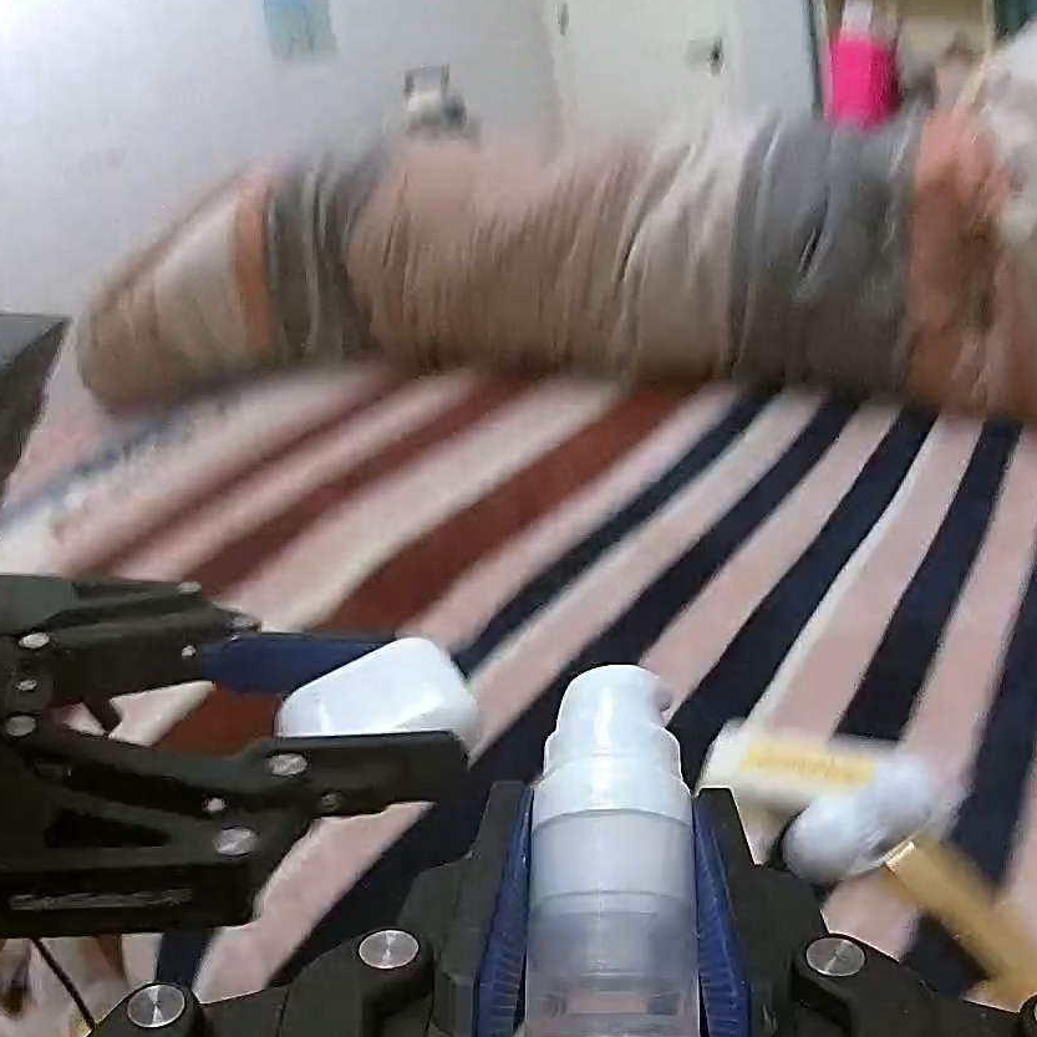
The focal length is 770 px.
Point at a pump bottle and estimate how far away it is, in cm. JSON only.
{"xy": [610, 872], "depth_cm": 10.5}
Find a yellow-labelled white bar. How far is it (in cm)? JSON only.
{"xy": [792, 761], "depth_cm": 31.4}
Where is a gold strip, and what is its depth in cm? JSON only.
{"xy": [974, 915], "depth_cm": 24.0}
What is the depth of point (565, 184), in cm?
63.0
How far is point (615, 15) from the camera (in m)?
2.59
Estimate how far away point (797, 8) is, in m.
2.21
